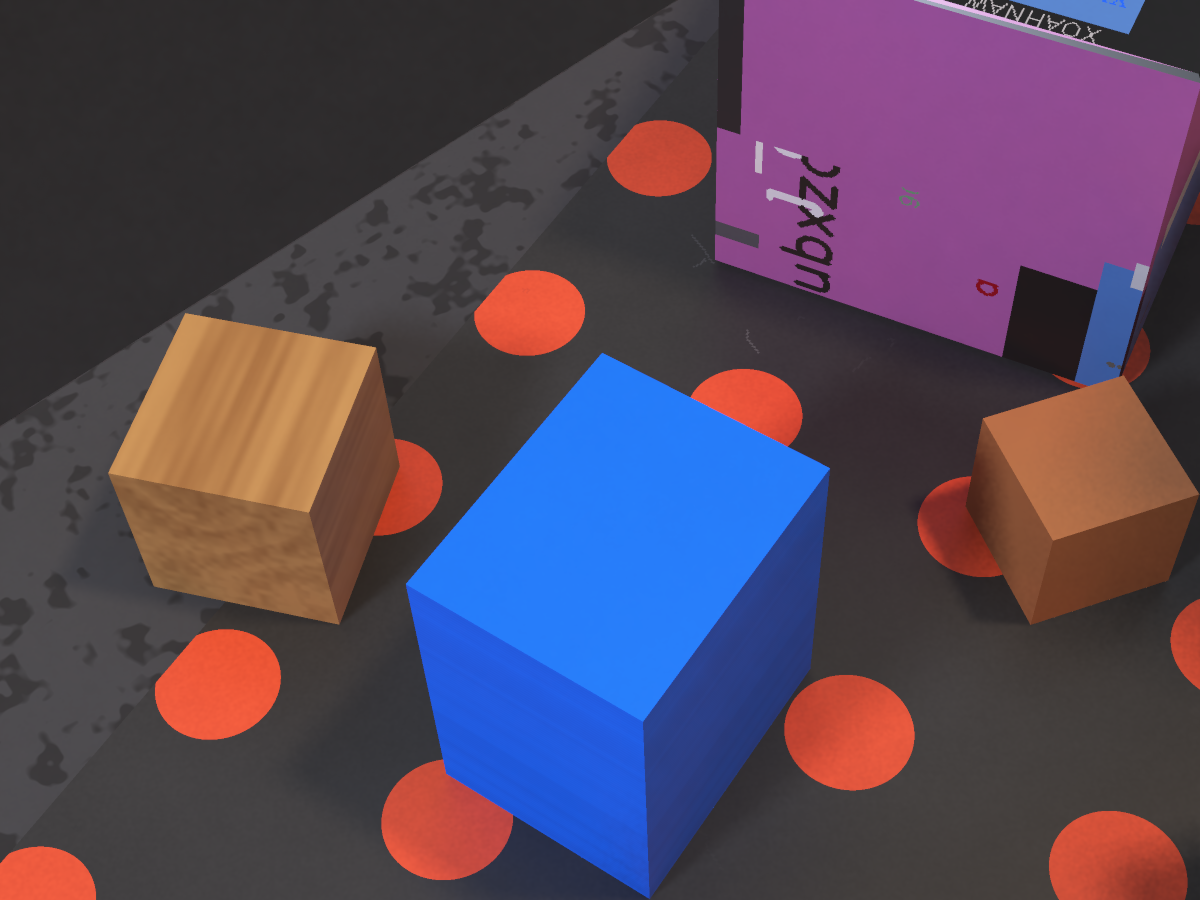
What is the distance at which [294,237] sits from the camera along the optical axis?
147.3cm

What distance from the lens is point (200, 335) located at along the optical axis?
0.307 meters

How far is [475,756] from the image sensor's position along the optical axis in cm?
28.4

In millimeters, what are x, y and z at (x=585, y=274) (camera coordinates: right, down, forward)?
(-3, -31, 353)

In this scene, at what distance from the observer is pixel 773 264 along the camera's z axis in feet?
1.136

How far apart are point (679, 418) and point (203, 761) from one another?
0.092 metres

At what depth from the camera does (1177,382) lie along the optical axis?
1.096 feet

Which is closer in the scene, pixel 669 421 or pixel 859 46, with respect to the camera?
pixel 669 421

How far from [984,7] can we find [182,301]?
1.209 metres

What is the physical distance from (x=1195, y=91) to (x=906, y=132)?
4.7 cm

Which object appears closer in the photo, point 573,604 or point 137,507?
point 573,604

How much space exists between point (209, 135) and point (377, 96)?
5.20 inches

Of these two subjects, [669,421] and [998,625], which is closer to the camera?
[669,421]

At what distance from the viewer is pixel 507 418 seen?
0.335 metres

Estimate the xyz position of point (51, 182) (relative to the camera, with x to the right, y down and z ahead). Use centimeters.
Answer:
(-41.3, -20.1, 151.4)

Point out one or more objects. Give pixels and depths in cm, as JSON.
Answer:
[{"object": "block", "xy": [622, 618], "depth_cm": 25.0}]

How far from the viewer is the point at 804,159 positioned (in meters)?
0.323

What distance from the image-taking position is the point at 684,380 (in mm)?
338
